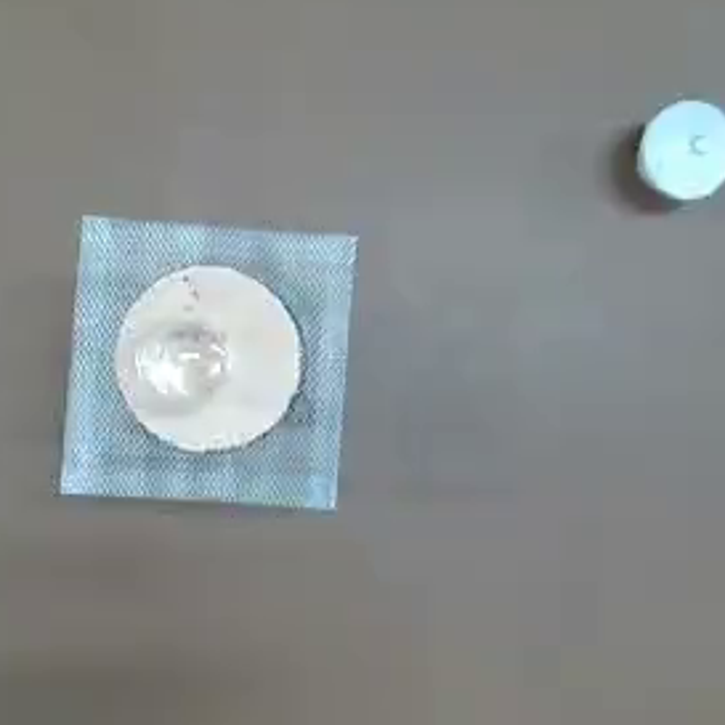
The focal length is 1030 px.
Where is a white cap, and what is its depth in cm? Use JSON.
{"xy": [691, 144], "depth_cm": 54.5}
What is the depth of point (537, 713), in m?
0.607
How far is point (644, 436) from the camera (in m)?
0.595
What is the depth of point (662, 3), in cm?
57.7
